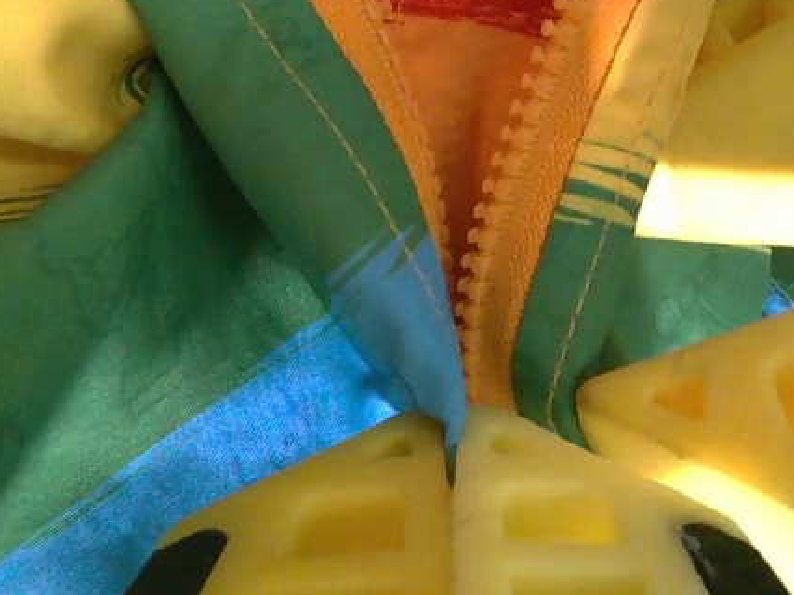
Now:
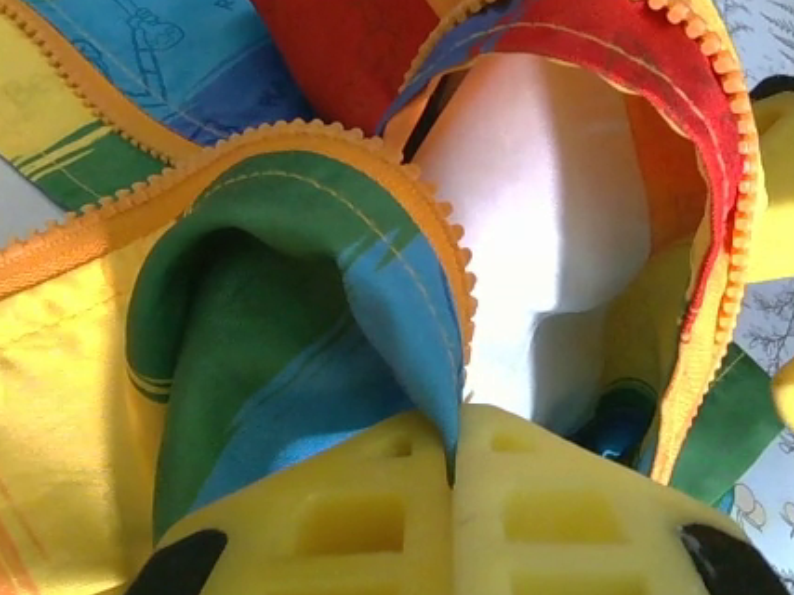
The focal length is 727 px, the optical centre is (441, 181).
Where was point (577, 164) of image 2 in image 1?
out of view
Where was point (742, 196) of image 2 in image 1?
moved
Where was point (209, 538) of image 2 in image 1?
on the gripper
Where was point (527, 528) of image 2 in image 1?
on the gripper
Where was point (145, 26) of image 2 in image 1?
out of view
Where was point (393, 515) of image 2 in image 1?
on the gripper
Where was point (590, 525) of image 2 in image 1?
on the gripper
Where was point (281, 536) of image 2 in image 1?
on the gripper
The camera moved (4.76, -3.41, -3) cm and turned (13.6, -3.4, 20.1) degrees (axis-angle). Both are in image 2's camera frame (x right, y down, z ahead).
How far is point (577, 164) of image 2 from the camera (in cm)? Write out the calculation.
Same point in image 1: out of view, so can't triangulate
Depth by eye ≈ 11.7 cm
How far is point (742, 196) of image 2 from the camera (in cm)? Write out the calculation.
Same point in image 1: it moved, so can't triangulate
Depth by eye ≈ 10.9 cm
